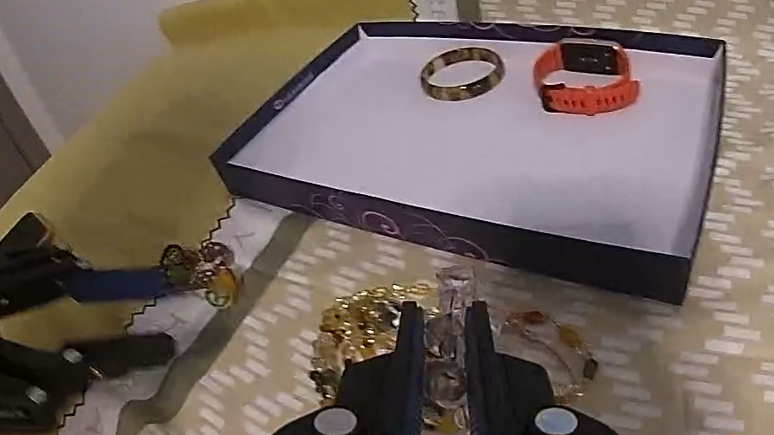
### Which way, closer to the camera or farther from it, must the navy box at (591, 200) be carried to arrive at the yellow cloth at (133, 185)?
farther

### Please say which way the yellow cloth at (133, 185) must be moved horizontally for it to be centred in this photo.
right

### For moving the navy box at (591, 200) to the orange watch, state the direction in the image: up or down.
up

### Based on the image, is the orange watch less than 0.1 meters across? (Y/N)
Y

